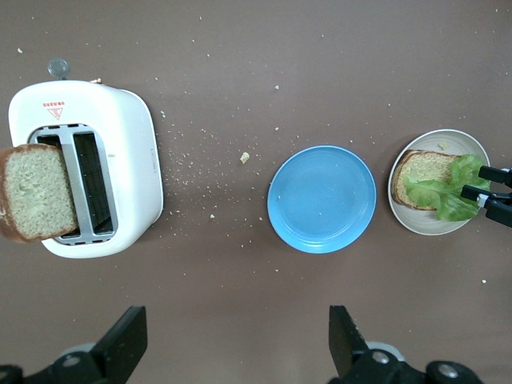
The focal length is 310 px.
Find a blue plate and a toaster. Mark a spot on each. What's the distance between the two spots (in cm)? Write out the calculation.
Blue plate: at (322, 194), depth ≈ 56.9 cm
Toaster: at (100, 123), depth ≈ 36.5 cm
Offset in the image plane ≈ 31.6 cm
Depth offset = 56.9 − 36.5 = 20.4 cm
Straight-line distance = √(offset in the image plane² + depth offset²) = √(31.6² + 20.4²) = 37.6 cm
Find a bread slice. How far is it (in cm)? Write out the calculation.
Location: (36, 199)
Edges: (25, 145), (40, 239)
Apparent size = √((40 − 25)² + (239 − 145)²) = 95 px
Physical size ≈ 10.2 cm
Depth = focal length × physical size ÷ apparent size = 310 × 10.2 ÷ 95 = 33.3 cm
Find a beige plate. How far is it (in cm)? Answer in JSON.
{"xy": [456, 142], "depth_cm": 56.5}
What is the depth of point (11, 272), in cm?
55.8
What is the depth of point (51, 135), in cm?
36.7
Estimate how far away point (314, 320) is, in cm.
62.9
